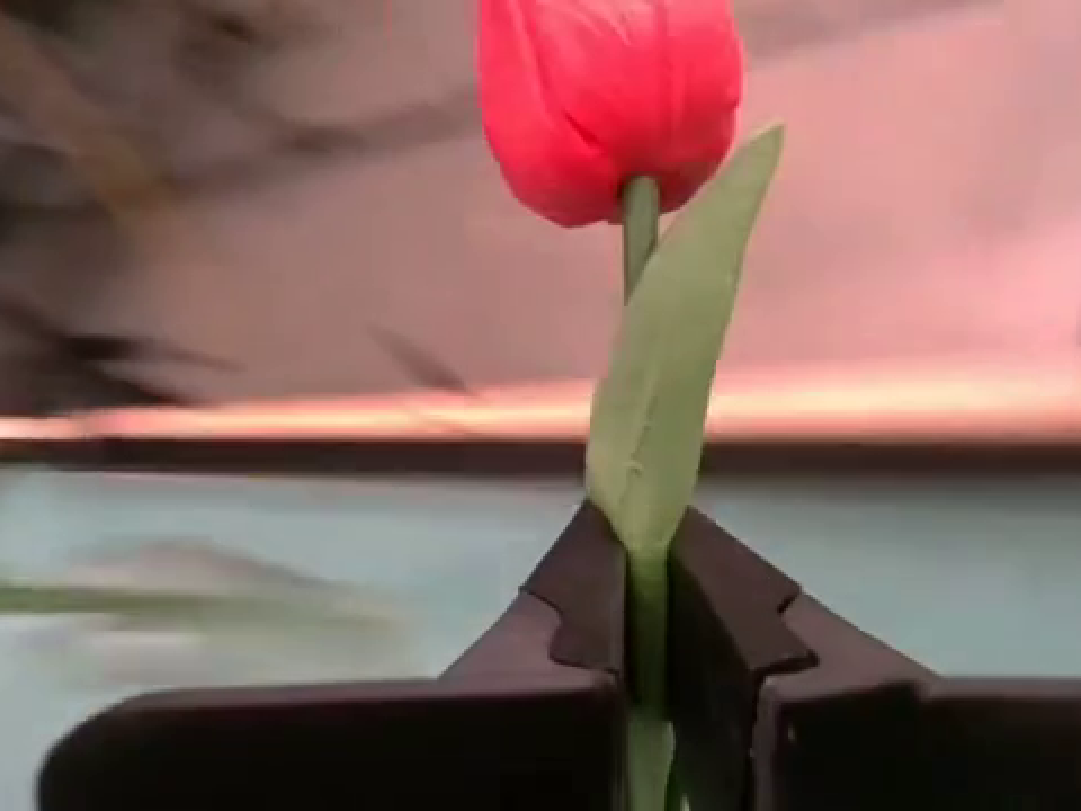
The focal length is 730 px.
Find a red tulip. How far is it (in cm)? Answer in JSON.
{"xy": [609, 70], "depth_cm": 9.3}
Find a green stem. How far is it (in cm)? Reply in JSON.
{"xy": [640, 192], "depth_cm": 10.0}
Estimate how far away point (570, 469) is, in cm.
31.2
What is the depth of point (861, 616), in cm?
24.2
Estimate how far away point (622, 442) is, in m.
0.092
